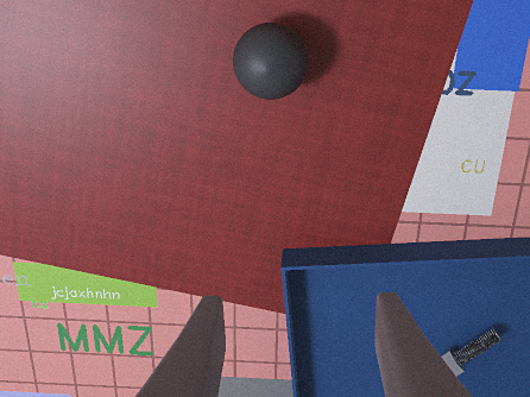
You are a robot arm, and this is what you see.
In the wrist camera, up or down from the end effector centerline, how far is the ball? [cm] Target offset 1.0 cm up.
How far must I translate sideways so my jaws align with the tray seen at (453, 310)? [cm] Looks like 10.5 cm to the right.
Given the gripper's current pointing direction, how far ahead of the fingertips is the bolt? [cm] Estimated 20.7 cm.
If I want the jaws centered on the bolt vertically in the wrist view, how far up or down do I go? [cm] 18.8 cm down.
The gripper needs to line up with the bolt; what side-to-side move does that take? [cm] Approximately 11.5 cm to the right.
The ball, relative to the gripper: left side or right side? Looks like left.
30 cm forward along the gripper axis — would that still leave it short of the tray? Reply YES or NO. NO.
